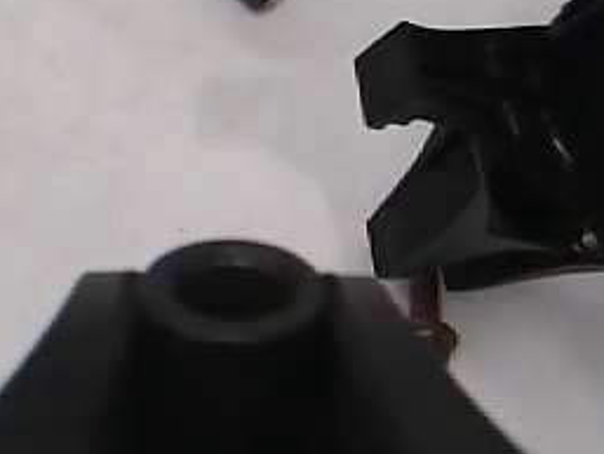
Give me the depth of the black sleeve at (x=224, y=438).
[A] 107 mm
[B] 152 mm
[C] 75 mm
Answer: [A]
Give me the depth of the point at (x=363, y=187).
[A] 388 mm
[B] 765 mm
Answer: [A]
Give me the depth of the point at (x=252, y=85).
[A] 390 mm
[B] 634 mm
Answer: [A]
Give me the depth of the point at (x=240, y=372).
[A] 193 mm
[B] 674 mm
[C] 360 mm
[D] 103 mm
Answer: [D]
Give me the depth of the point at (x=278, y=321).
[A] 105 mm
[B] 433 mm
[C] 214 mm
Answer: [A]
